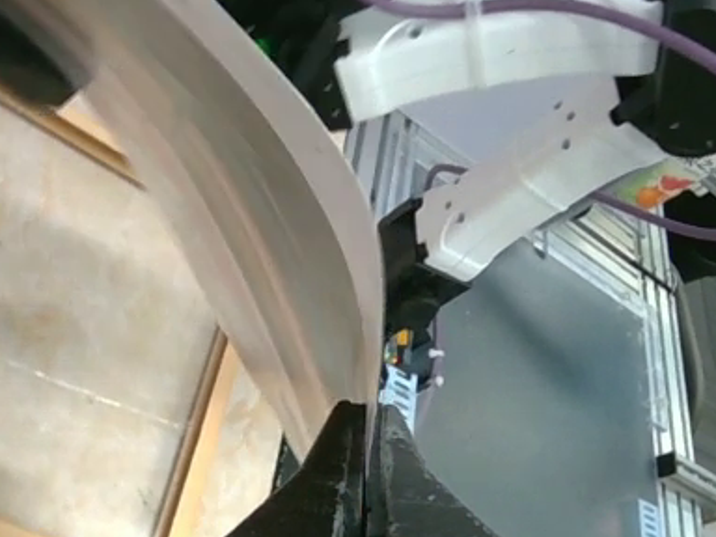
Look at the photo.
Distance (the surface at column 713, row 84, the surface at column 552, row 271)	56.9 centimetres
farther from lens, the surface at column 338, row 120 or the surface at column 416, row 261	the surface at column 416, row 261
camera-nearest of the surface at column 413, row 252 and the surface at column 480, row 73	the surface at column 480, row 73
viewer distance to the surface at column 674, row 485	96.3 centimetres
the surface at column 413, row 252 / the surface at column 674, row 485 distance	54.6 centimetres
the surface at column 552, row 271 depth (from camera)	100.8 centimetres
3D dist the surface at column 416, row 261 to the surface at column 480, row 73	20.3 centimetres
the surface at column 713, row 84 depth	45.1 centimetres
